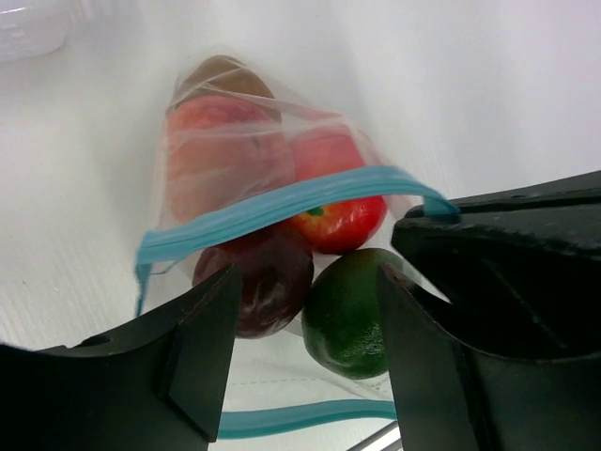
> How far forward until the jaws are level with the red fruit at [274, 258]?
0.017 m along the approach axis.
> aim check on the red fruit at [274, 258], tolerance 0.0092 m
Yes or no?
No.
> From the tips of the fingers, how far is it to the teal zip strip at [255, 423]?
Something like 0.162 m.
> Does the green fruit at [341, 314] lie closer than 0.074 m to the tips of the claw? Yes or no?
Yes.
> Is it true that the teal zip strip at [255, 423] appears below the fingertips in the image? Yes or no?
Yes.
